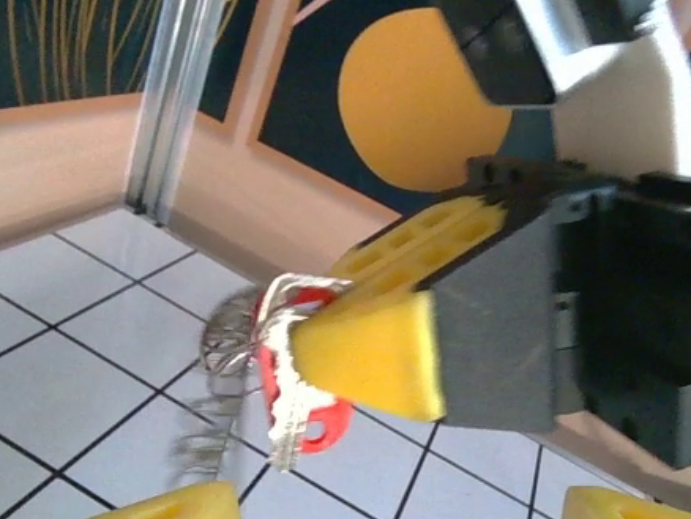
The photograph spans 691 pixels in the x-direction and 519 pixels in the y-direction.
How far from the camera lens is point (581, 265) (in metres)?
0.159

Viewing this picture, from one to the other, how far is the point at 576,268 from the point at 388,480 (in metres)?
0.363

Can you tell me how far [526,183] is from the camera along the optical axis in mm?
165

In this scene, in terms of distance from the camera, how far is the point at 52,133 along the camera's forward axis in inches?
23.22

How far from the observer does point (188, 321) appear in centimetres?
56.1

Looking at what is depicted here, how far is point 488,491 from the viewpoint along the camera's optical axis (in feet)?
1.656

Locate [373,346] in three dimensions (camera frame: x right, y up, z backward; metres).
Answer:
(0.007, -0.020, -0.146)

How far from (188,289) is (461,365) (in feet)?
1.601

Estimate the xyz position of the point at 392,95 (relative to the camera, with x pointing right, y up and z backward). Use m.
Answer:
(0.047, 0.163, -0.627)

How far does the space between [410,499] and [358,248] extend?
346 mm

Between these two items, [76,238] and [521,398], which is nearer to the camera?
[521,398]

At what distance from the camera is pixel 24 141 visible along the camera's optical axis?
1.845 feet

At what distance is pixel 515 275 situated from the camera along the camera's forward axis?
14.5 centimetres

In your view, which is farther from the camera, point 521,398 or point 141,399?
point 141,399

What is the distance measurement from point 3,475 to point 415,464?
11.49 inches

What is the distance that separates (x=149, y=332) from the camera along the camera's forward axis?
530 millimetres

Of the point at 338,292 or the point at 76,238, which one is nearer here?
the point at 338,292

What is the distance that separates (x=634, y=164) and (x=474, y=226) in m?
0.050

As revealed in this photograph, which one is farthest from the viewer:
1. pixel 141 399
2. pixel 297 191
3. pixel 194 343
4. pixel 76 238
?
pixel 297 191

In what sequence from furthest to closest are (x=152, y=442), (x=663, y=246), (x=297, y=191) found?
(x=297, y=191) > (x=152, y=442) > (x=663, y=246)

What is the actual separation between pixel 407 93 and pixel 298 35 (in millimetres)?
126

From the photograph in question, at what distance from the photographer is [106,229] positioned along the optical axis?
63.8 centimetres

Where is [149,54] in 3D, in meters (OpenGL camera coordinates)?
(-0.199, 0.208, -0.658)
